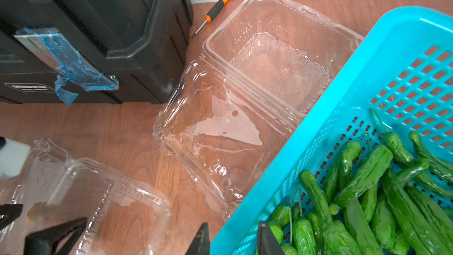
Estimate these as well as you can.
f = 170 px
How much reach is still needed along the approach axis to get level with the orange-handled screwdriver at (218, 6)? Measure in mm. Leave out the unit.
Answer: 316
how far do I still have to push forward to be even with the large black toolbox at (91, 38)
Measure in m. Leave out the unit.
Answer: 0.100
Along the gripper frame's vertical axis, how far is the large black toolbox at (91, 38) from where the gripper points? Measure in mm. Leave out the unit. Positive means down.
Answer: -93
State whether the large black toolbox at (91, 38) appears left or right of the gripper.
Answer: left
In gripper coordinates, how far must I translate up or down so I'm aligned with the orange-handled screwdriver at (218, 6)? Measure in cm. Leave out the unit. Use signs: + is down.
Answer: -14.7
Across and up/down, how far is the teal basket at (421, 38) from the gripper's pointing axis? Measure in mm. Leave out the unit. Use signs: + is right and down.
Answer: (166, -93)
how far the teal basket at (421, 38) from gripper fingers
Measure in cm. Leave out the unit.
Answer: 22.2
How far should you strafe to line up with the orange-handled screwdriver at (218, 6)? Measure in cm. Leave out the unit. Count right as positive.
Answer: -3.9
